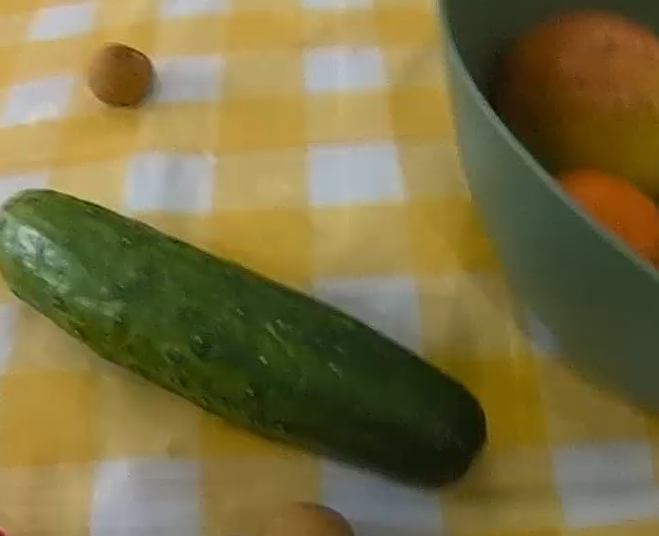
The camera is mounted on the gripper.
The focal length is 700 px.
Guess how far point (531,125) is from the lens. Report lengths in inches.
8.1 inches
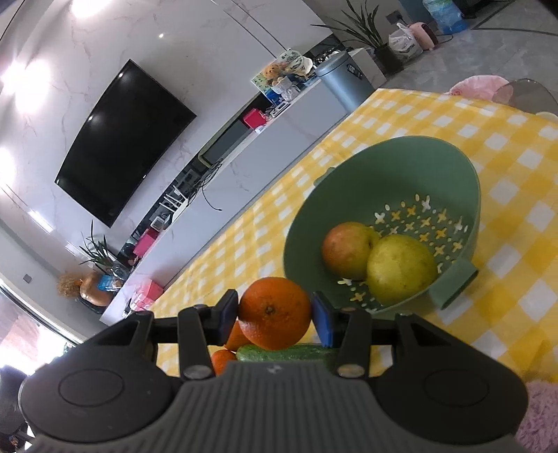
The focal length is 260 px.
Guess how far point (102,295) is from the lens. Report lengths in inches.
90.0 inches
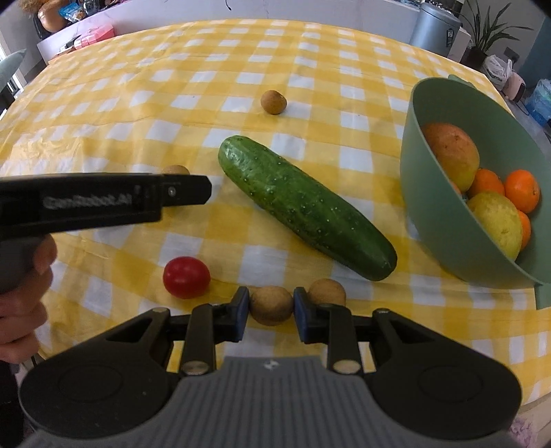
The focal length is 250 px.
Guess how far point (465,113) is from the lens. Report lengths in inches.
7.1 inches
